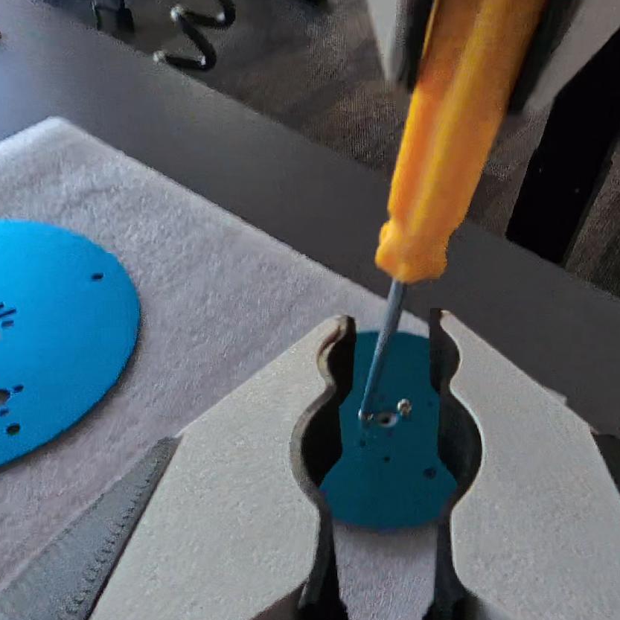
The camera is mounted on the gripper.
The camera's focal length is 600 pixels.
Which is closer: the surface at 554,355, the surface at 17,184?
surface at 554,355
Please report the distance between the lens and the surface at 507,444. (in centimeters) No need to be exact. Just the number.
9
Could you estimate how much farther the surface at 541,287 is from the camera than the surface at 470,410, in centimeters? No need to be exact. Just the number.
16
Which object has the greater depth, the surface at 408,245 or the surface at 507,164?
surface at 507,164
